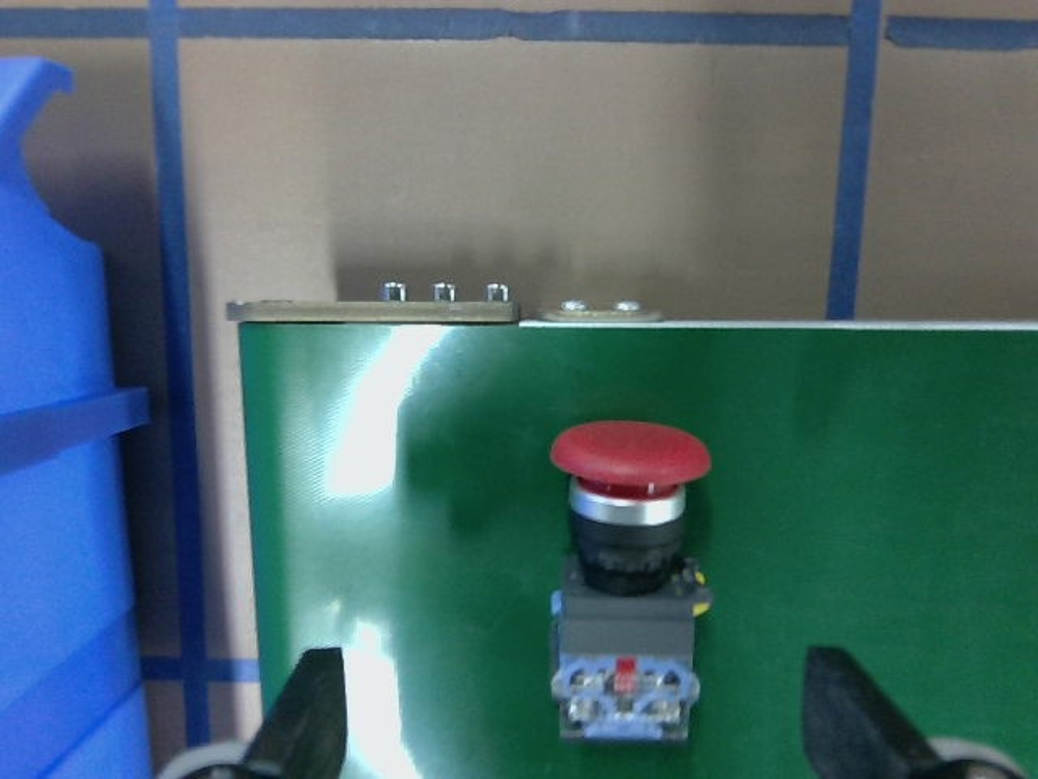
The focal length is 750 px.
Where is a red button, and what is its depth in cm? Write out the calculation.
Location: (607, 453)
Edge pixels: (552, 453), (707, 453)
Apparent size = 707 − 552 = 155 px
Real size ≈ 4.2 cm
Distance from the camera = focal length × real size ÷ apparent size = 750 × 4.2 ÷ 155 = 20.3 cm
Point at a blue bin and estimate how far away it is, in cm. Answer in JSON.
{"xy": [73, 721], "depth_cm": 25.0}
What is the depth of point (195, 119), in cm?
26.7
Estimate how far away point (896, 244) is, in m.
0.265
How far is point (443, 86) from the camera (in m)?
0.262
